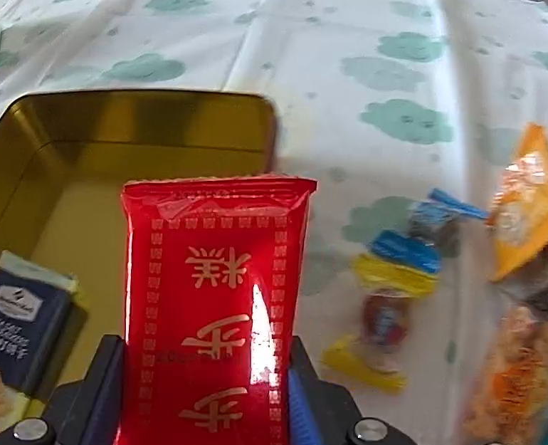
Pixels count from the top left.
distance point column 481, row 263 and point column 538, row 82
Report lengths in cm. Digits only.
21.5
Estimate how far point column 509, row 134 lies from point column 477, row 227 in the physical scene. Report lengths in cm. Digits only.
10.0
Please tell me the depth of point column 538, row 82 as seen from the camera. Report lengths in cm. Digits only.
32.7
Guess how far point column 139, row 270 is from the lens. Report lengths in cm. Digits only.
11.6
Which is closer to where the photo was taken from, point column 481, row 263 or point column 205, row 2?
point column 481, row 263
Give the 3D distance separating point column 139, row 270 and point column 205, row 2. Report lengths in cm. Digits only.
36.6
